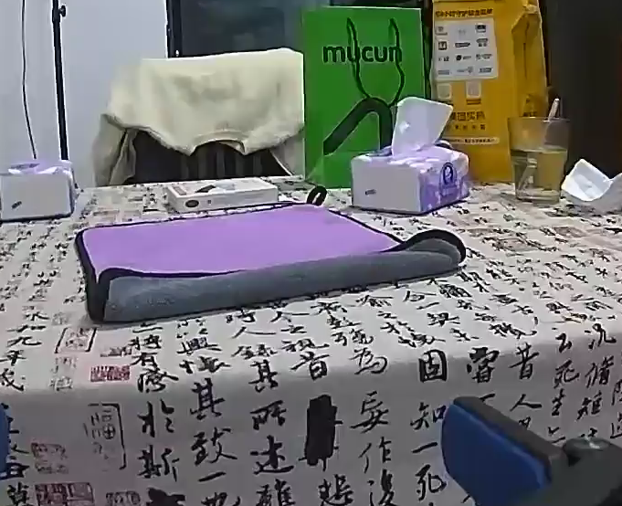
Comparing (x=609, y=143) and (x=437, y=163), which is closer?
(x=437, y=163)

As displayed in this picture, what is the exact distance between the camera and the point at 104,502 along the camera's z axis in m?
0.37

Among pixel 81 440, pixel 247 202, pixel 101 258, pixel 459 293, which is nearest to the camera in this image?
pixel 81 440

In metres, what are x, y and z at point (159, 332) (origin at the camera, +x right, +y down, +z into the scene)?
(-0.098, 0.052, 0.435)

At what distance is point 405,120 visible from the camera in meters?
0.82

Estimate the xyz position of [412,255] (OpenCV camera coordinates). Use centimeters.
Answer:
(8.1, 0.2, 54.4)

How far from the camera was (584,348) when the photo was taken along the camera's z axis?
1.341 ft

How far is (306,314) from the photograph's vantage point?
46.6 centimetres

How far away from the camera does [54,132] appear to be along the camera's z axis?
6.819ft

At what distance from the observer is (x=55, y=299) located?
50.2 centimetres

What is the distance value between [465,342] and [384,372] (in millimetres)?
59

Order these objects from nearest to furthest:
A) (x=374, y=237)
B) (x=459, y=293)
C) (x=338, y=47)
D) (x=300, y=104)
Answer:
(x=459, y=293)
(x=374, y=237)
(x=338, y=47)
(x=300, y=104)

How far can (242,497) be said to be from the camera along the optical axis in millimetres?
380

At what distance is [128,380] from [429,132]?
0.61 m

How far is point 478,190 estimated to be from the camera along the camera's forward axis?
3.188ft

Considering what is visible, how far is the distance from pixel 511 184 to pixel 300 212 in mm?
392

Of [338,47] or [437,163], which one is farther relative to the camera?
[338,47]

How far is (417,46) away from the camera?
3.302 ft

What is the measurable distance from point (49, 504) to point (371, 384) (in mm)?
201

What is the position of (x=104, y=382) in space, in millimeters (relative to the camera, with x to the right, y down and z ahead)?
(-112, 72, 359)

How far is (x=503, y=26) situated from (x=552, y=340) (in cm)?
71.8

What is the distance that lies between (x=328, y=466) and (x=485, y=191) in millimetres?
642
